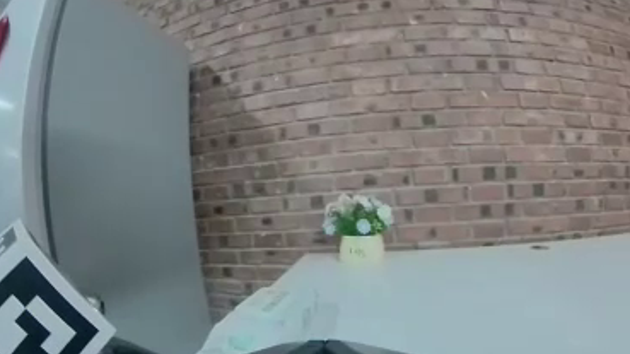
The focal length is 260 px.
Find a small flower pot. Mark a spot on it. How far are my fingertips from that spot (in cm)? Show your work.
Where the fingertips would meet: pixel (319, 332), depth: about 10.7 cm
Small flower pot: pixel (357, 248), depth: about 67.0 cm
Forward = object depth - fingertip depth = 67.0 - 10.7 = 56.3 cm
Right of the fingertips: about 6.6 cm
Down from the fingertips: about 4.7 cm
Straight-line distance = sqrt(forward^2 + right^2 + down^2) = sqrt(56.3^2 + 6.6^2 + 4.7^2) = 56.9 cm
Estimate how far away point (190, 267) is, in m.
0.772
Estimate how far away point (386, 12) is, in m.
0.715
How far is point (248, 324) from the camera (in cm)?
28.9
